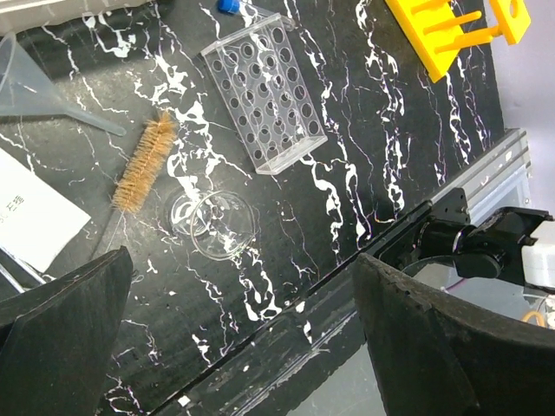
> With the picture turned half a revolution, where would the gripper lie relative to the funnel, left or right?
left
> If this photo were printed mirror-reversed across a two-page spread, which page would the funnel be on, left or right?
right
